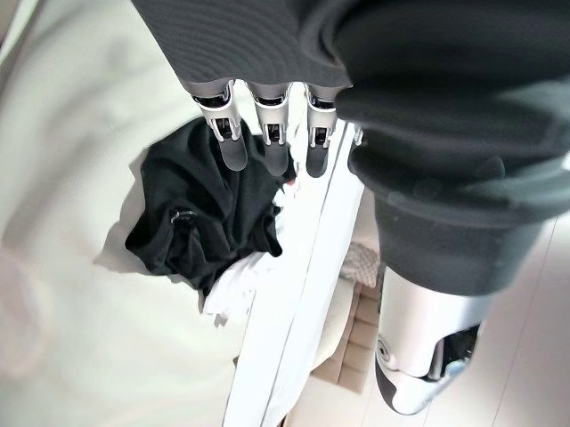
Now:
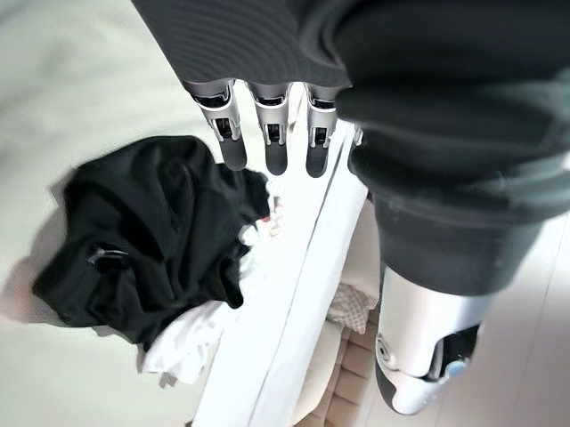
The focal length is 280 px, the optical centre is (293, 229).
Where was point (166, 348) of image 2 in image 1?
[221, 291]
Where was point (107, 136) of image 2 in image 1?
[165, 119]
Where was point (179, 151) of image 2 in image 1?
hidden
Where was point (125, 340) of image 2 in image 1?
[189, 286]
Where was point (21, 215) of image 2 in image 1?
[111, 189]
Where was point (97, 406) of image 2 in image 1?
[174, 339]
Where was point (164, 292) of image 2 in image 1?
[223, 244]
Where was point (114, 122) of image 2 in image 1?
[169, 106]
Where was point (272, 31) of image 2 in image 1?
on the gripper
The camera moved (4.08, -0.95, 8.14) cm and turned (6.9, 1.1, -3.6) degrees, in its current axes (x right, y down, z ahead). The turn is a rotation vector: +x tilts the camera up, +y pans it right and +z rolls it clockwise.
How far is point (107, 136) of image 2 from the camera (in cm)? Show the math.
Match in image 1: (165, 119)
Lens distortion: small
With the camera's turn undone = (165, 119) rotated by (-6.9, -1.1, 3.6) degrees = (170, 148)
Disparity in x = 170 - 107 = 63 px
Pixels from centre = 170 - 293 = -123 px
Depth = (focal length * move right - pixels from centre * move ahead) / disparity = (280 * 4.08 - (-123) * 8.14) / 63 = (1142.4 - (-1001.22)) / 63 = 2143.62 / 63 = 34.0 cm
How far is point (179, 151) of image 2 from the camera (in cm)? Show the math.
Match in image 1: hidden, so can't triangulate
Depth ~ 37.2 cm
